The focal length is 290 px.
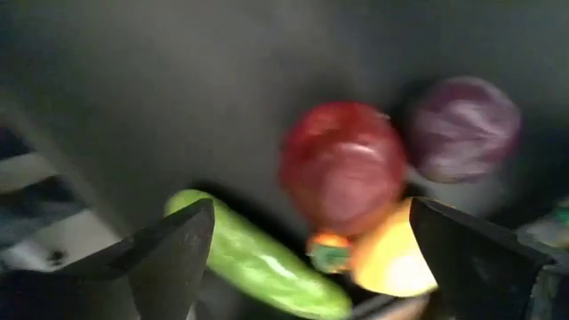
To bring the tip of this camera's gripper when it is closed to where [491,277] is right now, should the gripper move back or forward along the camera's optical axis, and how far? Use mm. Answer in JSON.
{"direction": "back", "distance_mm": 39}

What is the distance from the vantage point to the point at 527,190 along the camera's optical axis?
22.5 cm

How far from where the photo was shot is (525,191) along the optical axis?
0.23m

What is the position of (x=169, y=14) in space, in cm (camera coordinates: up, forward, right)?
(10.9, 21.3, -9.1)

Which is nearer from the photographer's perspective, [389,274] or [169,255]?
[169,255]

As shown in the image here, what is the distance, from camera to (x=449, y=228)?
84 mm

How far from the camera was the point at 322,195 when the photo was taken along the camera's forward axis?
172mm

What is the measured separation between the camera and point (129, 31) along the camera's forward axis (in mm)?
220

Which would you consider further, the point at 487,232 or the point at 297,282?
the point at 297,282

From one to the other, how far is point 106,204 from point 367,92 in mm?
251

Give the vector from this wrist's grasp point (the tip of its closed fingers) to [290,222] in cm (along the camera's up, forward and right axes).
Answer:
(-3.5, 14.3, -1.1)

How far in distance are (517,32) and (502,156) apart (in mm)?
91

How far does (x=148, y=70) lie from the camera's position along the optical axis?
0.744 ft

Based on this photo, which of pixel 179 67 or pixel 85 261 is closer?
pixel 85 261

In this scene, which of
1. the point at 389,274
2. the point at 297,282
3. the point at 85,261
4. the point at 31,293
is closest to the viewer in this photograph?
the point at 31,293

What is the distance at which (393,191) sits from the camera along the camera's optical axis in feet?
0.60

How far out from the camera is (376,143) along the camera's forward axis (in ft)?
0.56

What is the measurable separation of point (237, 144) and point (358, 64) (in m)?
0.11

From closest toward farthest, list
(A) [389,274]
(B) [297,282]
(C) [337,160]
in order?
(C) [337,160] → (A) [389,274] → (B) [297,282]

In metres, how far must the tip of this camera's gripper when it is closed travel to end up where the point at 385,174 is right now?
0.08

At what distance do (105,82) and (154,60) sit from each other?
0.156ft

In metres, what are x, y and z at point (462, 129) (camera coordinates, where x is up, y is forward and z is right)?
(0.019, 0.170, 0.101)

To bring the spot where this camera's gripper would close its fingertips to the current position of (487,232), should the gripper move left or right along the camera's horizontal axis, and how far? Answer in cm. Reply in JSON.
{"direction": "right", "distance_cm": 4.1}

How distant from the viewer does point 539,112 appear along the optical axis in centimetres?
20.9

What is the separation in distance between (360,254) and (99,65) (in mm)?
251

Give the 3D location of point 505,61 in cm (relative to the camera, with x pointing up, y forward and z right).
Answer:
(7.0, 20.1, 15.0)

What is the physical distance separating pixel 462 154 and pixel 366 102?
7.6cm
